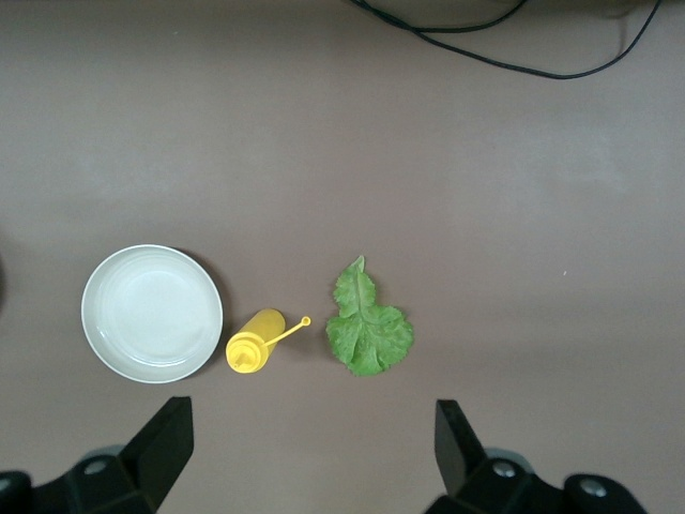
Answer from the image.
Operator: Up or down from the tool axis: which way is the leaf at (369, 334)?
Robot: down
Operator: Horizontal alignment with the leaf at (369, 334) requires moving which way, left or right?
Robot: right
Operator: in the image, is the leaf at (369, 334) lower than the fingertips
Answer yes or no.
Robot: no
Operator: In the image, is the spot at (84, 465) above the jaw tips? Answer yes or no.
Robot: no
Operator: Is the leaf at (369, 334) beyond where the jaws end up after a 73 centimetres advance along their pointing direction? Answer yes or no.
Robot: no
